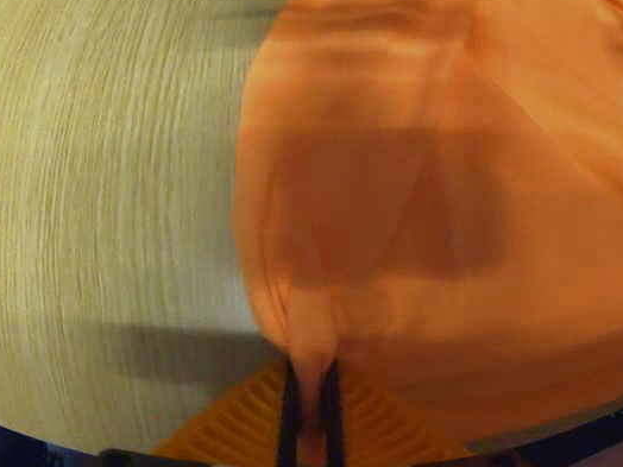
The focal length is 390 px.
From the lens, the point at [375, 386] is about 12.0 cm away.
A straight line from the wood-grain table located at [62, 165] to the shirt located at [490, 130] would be 20.2 cm long.
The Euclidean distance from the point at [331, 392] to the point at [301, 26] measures 17.7 cm.
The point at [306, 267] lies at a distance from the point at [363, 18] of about 13.4 cm.
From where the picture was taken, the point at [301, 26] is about 15.6 cm away.
